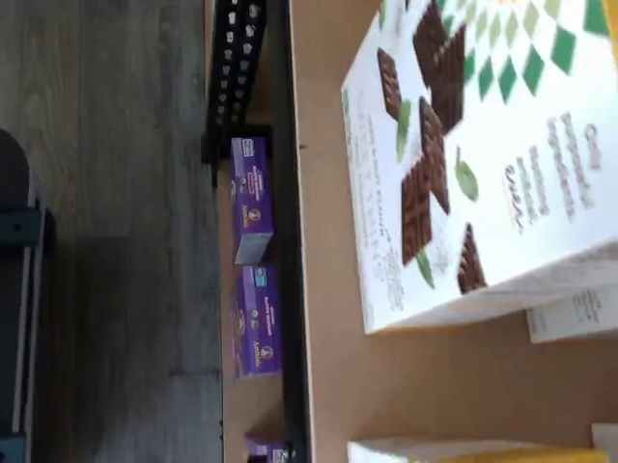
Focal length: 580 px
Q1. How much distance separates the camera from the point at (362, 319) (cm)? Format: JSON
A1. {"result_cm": 30.2}

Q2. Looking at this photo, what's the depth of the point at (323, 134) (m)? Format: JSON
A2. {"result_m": 0.327}

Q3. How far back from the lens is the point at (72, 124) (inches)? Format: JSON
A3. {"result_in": 41.2}

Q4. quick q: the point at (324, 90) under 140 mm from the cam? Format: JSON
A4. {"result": false}

